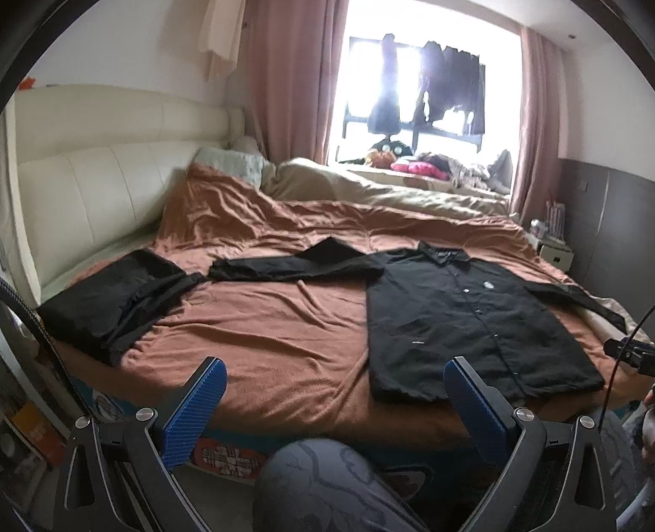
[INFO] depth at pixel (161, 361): 11.9 inches
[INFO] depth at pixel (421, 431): 10.0 inches
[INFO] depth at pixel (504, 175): 72.5 inches
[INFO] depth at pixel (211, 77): 49.8 inches
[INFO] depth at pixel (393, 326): 17.0 inches
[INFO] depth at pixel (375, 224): 42.1 inches
